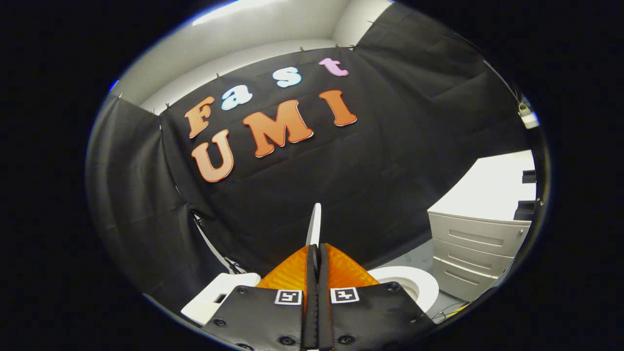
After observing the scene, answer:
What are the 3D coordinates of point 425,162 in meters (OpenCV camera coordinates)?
(0.833, -0.169, 1.006)

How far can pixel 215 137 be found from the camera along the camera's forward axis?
2.971 feet

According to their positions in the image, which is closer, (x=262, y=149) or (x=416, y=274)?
(x=416, y=274)

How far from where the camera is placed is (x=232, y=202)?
0.964m

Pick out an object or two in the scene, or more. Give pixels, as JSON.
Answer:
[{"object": "pale grey drawer cabinet", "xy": [476, 242]}, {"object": "thin white plastic toilet lid", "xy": [314, 224]}]

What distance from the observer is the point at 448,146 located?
85.9 centimetres

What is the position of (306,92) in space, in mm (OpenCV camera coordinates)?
(-67, -710, 948)

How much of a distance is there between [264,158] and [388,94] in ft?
3.562

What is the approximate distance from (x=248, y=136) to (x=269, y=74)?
2.057ft

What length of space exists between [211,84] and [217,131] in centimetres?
62.6

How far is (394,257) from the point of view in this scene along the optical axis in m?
1.018

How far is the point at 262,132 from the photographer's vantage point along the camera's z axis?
3.026 ft

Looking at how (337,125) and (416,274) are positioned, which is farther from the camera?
(337,125)

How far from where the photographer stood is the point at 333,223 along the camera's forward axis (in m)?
0.979

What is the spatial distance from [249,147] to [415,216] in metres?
1.305

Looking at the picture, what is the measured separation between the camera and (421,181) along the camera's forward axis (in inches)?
40.18

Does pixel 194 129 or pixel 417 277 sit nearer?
pixel 417 277

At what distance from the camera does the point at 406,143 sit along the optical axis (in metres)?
0.997
